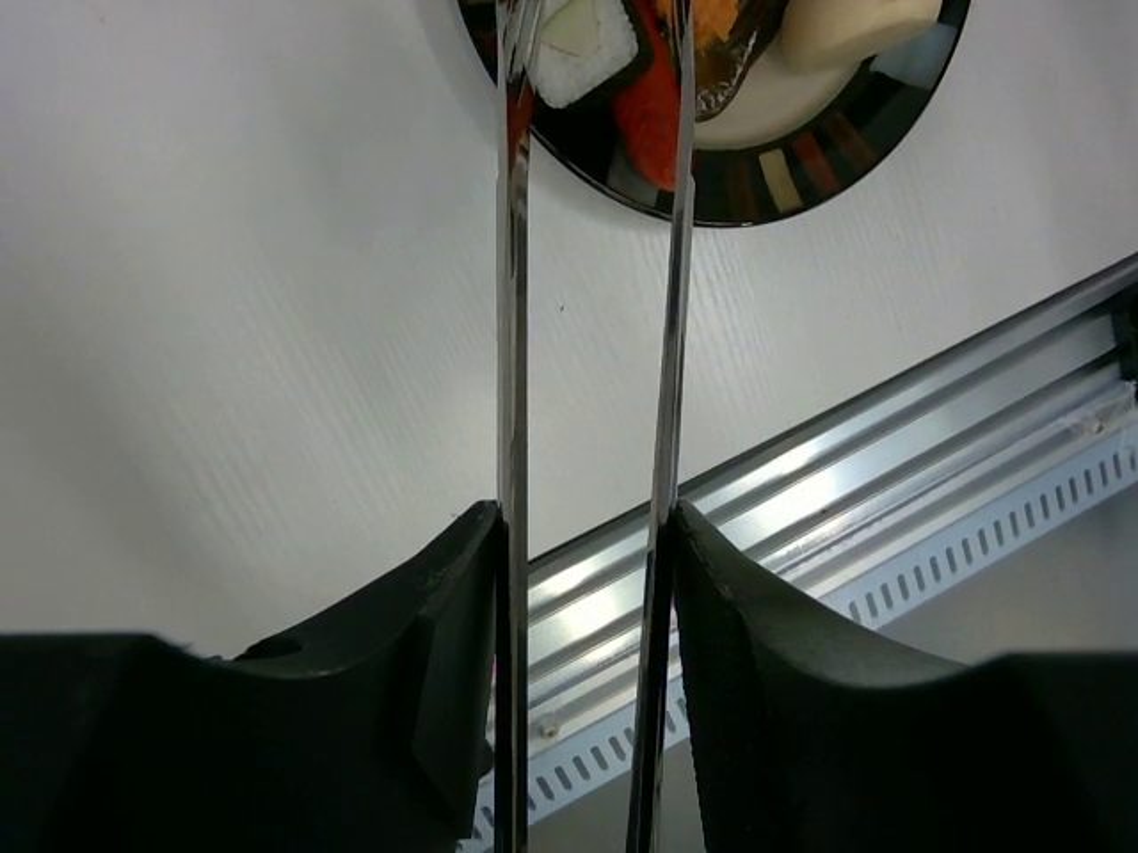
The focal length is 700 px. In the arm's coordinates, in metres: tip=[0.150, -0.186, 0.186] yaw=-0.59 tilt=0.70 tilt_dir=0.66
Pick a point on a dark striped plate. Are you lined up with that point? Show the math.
Dark striped plate: at (776, 178)
Spot straight below the gripper: (490, 390)
Error right in the image ≈ 0.124 m
Error up in the image ≈ 0.091 m
Image right, in the arm's axes = (cos(yaw), sin(yaw)) = (cos(-0.59), sin(-0.59)) = (0.831, -0.556)
Image up, in the arm's axes = (-sin(yaw), cos(yaw)) = (0.556, 0.831)
Move = error right × image right + error up × image up = 0.124 × (0.831, -0.556) + 0.091 × (0.556, 0.831) = (0.154, 0.007) m
New position = tip + move = (0.150, -0.186) + (0.154, 0.007) = (0.304, -0.179) m
Distance to move = √(0.154² + 0.007²) = 0.154 m
Lined up (within 0.02 m)? 0.154 ≥ 0.02, so no
